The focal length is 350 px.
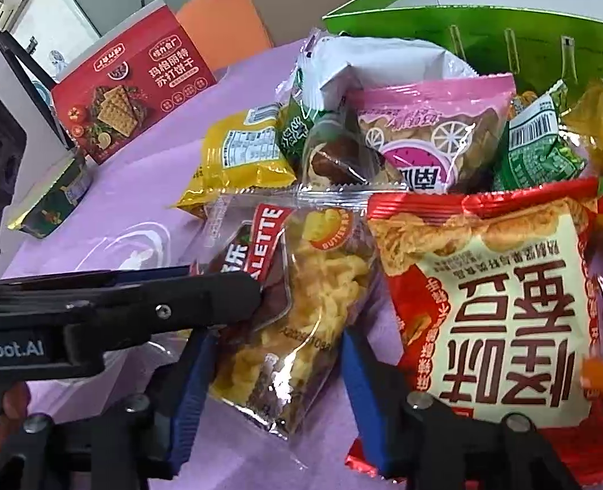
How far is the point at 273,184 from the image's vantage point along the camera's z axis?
7.26 inches

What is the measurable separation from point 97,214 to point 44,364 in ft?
1.070

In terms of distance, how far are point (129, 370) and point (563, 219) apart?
0.211 metres

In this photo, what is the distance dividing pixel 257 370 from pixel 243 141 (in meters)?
0.138

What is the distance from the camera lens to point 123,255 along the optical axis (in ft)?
0.838

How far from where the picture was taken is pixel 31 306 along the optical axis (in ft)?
0.241

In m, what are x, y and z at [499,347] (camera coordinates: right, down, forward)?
(0.055, 0.027, 0.081)

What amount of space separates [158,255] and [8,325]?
0.175 meters

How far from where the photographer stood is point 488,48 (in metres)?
0.163

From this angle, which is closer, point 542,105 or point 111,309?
point 111,309

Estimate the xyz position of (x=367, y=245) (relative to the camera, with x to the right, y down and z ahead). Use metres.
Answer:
(0.025, 0.000, 0.130)

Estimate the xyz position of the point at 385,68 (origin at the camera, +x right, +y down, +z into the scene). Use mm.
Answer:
(39, -78, 137)

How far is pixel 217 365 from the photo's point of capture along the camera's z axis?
12.0 centimetres

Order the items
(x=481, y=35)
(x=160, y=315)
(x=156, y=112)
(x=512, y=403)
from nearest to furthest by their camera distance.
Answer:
(x=512, y=403), (x=160, y=315), (x=481, y=35), (x=156, y=112)

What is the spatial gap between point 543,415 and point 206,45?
1.066 metres

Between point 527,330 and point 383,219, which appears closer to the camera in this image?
point 527,330

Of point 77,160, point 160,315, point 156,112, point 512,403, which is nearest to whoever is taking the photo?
point 512,403

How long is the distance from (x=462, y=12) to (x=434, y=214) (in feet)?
0.497

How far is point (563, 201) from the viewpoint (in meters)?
0.074

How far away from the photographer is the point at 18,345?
62 millimetres

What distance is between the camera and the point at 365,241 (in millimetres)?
130

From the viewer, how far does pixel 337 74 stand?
5.41 inches
